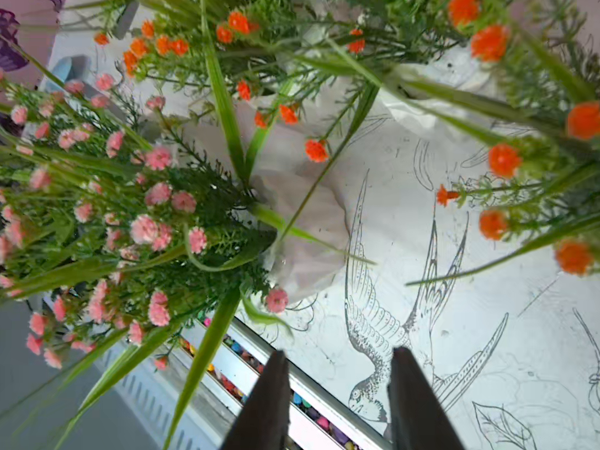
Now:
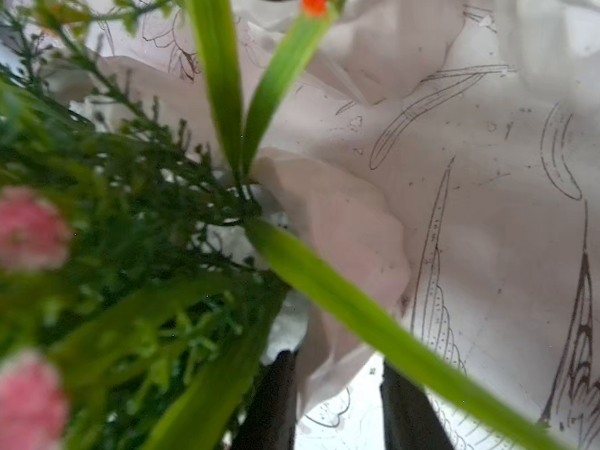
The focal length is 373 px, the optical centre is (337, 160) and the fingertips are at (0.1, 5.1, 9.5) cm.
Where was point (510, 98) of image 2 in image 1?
[398, 132]
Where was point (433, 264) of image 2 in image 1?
[358, 231]
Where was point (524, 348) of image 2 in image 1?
[404, 274]
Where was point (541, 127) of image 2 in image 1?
[414, 150]
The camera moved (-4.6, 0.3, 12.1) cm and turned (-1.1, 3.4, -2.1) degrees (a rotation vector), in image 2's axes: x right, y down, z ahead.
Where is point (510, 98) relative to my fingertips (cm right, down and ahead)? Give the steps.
Match in image 1: (398, 132)
Lens distortion: small
Corrected for the turn = (398, 132) rotated by (1.1, -3.4, 2.1) degrees = (377, 127)
Disparity in x = 377 - 510 = -133 px
Pixels from centre = 377 - 337 = 40 px
Depth = (focal length * move right - pixels from centre * move ahead) / disparity = (373 * (-4.6) - 40 * 12.1) / (-133) = (-1715.8 - 484) / (-133) = -2199.8 / (-133) = 16.5 cm
Right of the camera ~ 7.7 cm
Down from the camera ~ -2.6 cm
From the fingertips = (right, down, depth) - fingertips = (7.7, -2.6, 16.5) - (0.1, 5.1, 9.5) = (7.6, -7.7, 7.0) cm
If I closed now, would that point be between the fingertips? no
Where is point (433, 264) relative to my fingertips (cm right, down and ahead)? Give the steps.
Match in image 1: (358, 231)
Lens distortion: small
Corrected for the turn = (358, 231) rotated by (1.1, -3.4, 2.1) degrees = (333, 224)
Disparity in x = 333 - 433 = -100 px
Pixels from centre = 333 - 337 = -4 px
Depth = (focal length * move right - pixels from centre * move ahead) / disparity = (373 * (-4.6) - (-4) * 12.1) / (-100) = (-1715.8 - (-48.4)) / (-100) = -1667.4 / (-100) = 16.7 cm
Right of the camera ~ 4.3 cm
Down from the camera ~ 4.3 cm
From the fingertips = (right, down, depth) - fingertips = (4.3, 4.3, 16.7) - (0.1, 5.1, 9.5) = (4.2, -0.8, 7.2) cm
If I closed now, would that point be between the fingertips? no
